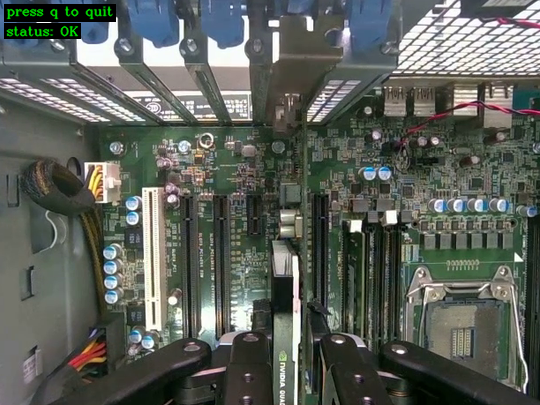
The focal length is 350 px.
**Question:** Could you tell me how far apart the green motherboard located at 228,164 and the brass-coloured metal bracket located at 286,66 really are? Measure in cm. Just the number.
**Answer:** 11.2

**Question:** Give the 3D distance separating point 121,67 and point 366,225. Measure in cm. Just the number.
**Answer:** 15.6

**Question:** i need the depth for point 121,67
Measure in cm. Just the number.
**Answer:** 11.4

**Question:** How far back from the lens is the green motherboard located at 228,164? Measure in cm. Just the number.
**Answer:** 21.8

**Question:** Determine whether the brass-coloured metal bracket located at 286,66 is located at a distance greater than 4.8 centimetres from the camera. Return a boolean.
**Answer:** True

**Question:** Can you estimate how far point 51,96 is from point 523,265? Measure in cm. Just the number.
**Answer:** 28.6

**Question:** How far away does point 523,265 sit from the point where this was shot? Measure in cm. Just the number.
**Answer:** 22.7

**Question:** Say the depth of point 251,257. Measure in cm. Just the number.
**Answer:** 22.1

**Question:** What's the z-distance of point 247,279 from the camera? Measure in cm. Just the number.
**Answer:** 22.1

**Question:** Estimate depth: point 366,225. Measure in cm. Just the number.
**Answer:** 21.1

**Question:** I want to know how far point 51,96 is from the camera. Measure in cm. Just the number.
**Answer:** 14.3

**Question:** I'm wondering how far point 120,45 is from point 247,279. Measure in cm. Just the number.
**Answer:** 15.4

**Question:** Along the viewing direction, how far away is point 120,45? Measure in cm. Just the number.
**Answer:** 10.6

